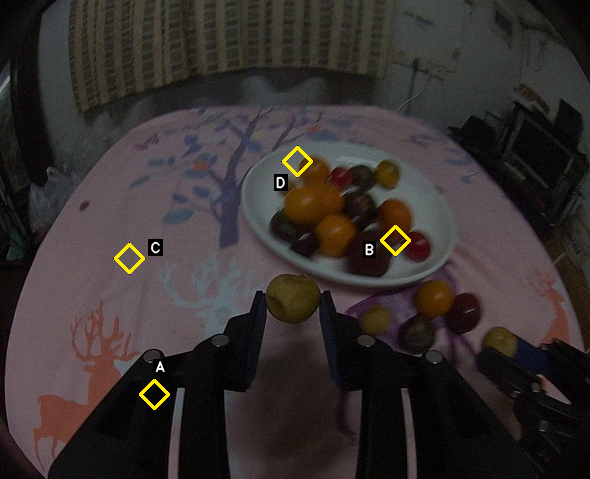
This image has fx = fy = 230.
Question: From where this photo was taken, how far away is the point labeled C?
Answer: 20.6 cm

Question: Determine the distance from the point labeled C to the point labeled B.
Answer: 28.9 cm

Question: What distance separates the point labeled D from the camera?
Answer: 31.4 cm

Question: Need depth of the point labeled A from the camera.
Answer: 4.9 cm

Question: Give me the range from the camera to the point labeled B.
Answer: 21.9 cm

